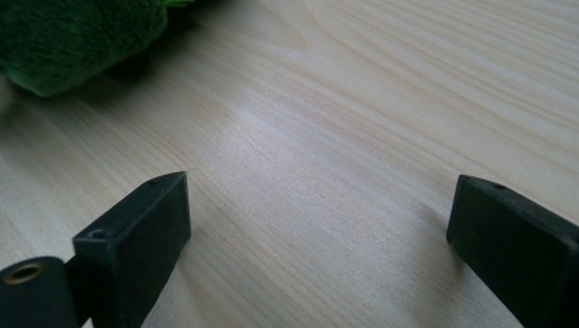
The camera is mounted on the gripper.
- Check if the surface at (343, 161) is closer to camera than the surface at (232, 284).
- Nope
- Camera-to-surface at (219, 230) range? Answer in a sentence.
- Relative to the camera, the surface at (219, 230) sits at a depth of 10.1 centimeters.
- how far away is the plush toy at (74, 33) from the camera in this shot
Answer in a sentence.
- From the viewpoint of this photo, the plush toy at (74, 33) is 10.4 centimeters away.
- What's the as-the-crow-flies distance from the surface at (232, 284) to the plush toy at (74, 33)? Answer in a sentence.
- A string stretched from the surface at (232, 284) to the plush toy at (74, 33) would measure 10.3 centimeters.
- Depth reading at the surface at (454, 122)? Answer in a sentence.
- In this image, the depth of the surface at (454, 122) is roughly 12.3 centimeters.
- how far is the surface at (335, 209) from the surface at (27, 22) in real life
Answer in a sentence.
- A straight line from the surface at (27, 22) to the surface at (335, 209) would be 12.0 centimeters long.
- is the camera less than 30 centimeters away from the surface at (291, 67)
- Yep
